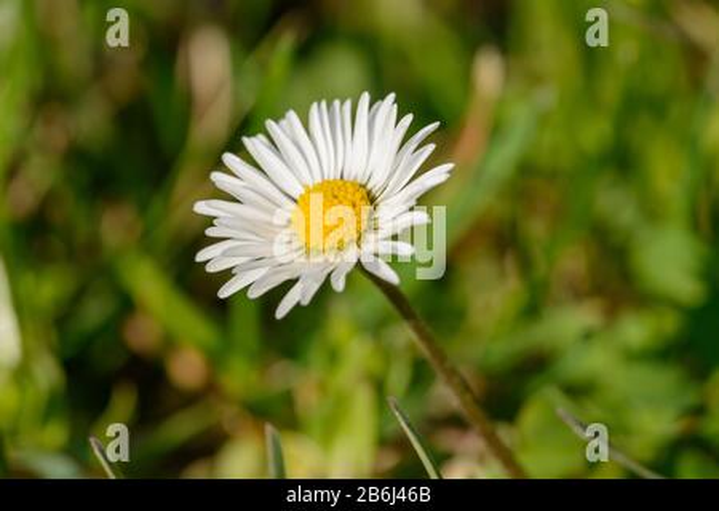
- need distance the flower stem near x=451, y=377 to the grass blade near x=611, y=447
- 0.7 inches
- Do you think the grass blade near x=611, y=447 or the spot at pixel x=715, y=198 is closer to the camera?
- The grass blade near x=611, y=447
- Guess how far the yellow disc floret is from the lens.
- 5.8 inches
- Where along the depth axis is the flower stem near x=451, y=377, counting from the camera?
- 5.7 inches
